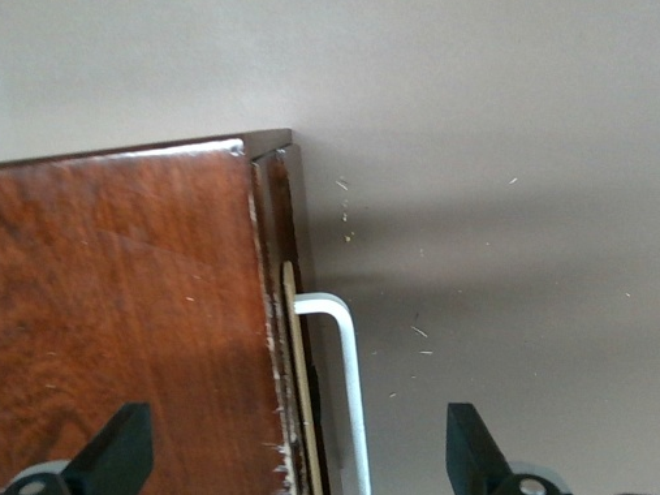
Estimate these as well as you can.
Point column 178, row 215 sits 207 millimeters from the camera.
The white handle at pixel column 357, row 414 sits 286 millimeters from the camera.
The camera's distance to the drawer at pixel column 292, row 311 comes out to 265 millimeters.
The vector from point column 68, row 473 to the drawer at pixel column 292, row 311 has a length of 156 millimeters.
Looking through the camera, point column 208, row 235 is about 209 millimeters away.
The distance between the lens and point column 68, row 473 is 115 millimeters.
